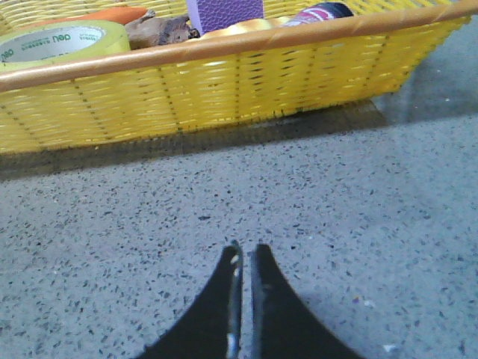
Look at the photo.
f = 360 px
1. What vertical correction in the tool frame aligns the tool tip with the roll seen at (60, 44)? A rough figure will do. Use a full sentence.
For the arm to point straight at the roll seen at (60, 44), its up/down shift in the gripper's own frame is 62 millimeters up.
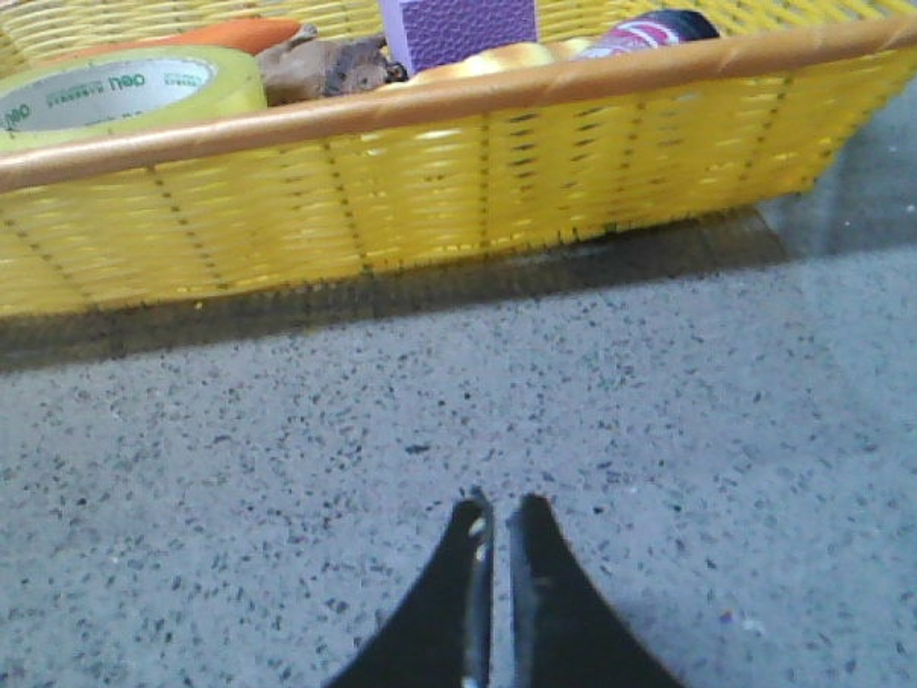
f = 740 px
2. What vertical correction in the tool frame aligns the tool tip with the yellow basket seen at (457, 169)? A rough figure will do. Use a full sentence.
For the arm to point straight at the yellow basket seen at (457, 169), its up/down shift in the gripper's own frame is 45 millimeters up.
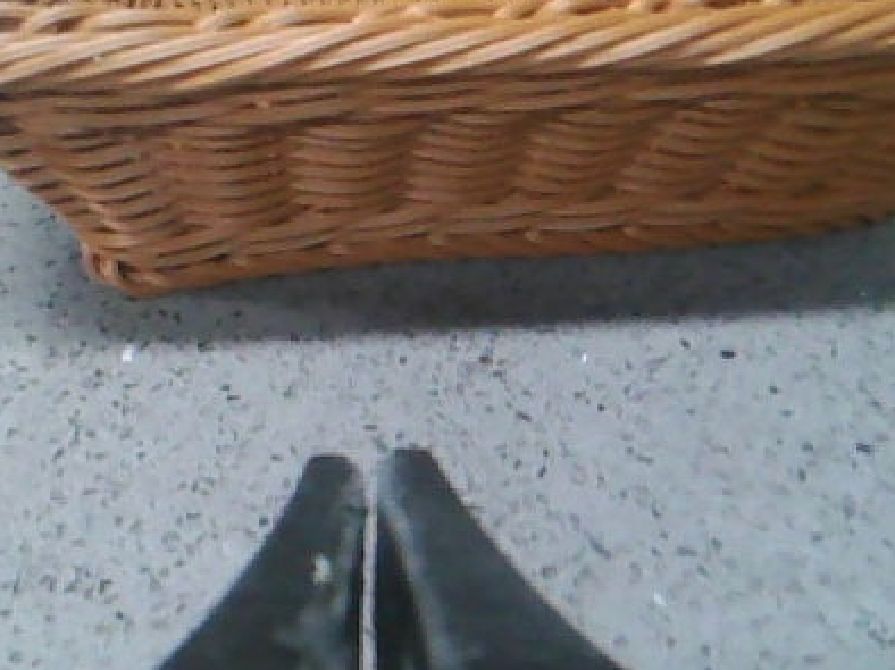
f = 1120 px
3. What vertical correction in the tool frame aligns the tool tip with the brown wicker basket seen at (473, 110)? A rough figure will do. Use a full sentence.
For the arm to point straight at the brown wicker basket seen at (473, 110), its up/down shift in the gripper's own frame is 30 millimeters up.
